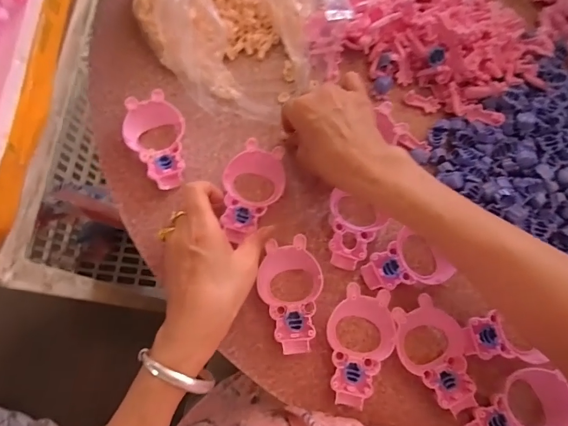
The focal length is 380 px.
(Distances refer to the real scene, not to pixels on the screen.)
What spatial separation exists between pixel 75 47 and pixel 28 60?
6.2 centimetres

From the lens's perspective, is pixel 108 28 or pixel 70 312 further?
pixel 70 312

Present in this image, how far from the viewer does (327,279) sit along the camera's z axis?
15.08 inches

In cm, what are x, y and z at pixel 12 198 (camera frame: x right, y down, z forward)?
(-20.0, -1.1, 28.4)

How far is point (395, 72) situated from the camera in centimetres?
44.1

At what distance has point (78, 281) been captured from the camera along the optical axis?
0.386 metres

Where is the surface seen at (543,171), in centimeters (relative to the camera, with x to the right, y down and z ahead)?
(25.2, -4.0, 37.2)

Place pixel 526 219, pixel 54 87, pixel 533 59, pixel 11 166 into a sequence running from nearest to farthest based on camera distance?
pixel 11 166
pixel 54 87
pixel 526 219
pixel 533 59

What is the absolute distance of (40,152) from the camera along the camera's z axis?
0.312 metres

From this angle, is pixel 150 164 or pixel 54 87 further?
pixel 150 164

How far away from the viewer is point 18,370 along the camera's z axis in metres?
1.469

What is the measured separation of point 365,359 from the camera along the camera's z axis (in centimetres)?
35.1

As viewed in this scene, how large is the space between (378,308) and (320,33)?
30.5 centimetres

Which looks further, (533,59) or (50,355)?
(50,355)

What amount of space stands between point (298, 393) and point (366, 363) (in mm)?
68

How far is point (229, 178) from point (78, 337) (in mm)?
1565

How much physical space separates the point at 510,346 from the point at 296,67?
0.358 m

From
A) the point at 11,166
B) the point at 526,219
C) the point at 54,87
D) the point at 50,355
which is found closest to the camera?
the point at 11,166

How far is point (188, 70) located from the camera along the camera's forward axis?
0.415 meters

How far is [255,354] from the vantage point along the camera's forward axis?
1.181 feet

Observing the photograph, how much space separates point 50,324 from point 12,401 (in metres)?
0.293

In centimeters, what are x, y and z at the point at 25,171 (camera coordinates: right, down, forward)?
(-19.8, -3.2, 29.5)

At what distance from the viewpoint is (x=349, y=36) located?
1.425 ft
